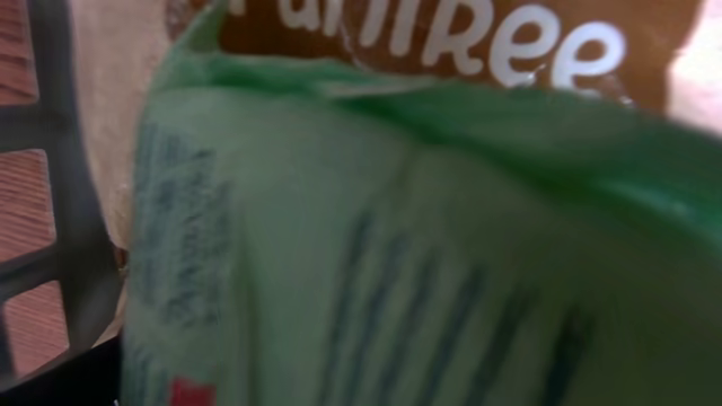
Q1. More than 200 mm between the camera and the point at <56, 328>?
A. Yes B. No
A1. B

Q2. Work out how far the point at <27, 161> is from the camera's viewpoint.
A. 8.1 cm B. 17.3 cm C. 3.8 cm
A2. A

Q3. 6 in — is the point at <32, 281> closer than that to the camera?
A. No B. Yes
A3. B

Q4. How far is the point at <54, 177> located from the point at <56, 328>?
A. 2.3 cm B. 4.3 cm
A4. B

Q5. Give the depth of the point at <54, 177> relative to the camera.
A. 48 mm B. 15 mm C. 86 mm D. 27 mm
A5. C

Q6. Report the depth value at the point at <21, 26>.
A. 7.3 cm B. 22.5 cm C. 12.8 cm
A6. A

